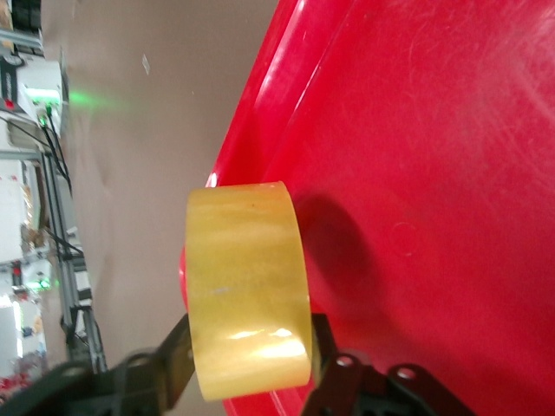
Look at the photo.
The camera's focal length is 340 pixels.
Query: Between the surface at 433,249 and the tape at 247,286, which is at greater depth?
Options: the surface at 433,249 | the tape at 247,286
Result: the surface at 433,249
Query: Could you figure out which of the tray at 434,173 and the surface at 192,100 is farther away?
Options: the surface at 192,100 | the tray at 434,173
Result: the surface at 192,100
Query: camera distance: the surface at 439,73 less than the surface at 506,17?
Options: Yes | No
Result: No
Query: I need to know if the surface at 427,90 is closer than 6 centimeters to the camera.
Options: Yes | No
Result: No
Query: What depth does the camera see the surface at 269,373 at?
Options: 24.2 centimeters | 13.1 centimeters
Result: 13.1 centimeters
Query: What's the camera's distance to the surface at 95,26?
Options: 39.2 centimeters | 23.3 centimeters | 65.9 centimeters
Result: 65.9 centimeters
